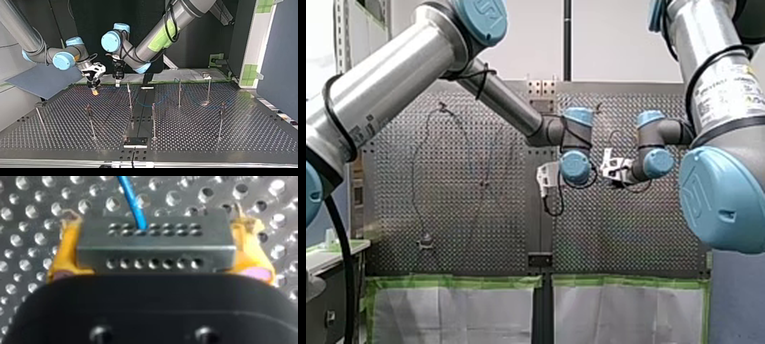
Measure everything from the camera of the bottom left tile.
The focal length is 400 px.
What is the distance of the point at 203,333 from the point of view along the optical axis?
0.259ft

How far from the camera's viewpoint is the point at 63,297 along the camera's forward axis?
0.290 ft

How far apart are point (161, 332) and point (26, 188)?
0.224m

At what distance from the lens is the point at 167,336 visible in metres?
0.077

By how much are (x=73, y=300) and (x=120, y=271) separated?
36 mm

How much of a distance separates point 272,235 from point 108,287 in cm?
18.0

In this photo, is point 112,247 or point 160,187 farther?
point 160,187

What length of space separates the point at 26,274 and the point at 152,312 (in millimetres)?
244

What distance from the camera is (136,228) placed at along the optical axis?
12.8 centimetres

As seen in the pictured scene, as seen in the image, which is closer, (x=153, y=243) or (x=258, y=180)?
(x=153, y=243)

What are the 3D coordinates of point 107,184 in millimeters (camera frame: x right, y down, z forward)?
(-26, -47, 259)

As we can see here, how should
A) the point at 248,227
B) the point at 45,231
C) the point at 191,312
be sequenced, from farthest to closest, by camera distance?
the point at 45,231 → the point at 248,227 → the point at 191,312

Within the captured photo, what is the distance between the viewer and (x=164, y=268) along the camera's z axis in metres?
0.121

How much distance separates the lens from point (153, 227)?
0.129 meters

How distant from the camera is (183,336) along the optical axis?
3.02 inches

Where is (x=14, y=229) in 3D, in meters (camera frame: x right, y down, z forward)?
(-0.097, -0.022, 0.292)

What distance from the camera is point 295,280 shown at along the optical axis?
25.9 cm

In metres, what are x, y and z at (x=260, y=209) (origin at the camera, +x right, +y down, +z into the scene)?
(0.066, -0.030, 0.246)

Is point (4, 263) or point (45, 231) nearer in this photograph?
point (45, 231)

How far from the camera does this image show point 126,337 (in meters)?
0.076

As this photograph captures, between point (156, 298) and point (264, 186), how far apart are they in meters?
0.171

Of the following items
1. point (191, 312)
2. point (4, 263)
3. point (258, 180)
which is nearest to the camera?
point (191, 312)

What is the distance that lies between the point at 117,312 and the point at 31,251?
23.2cm
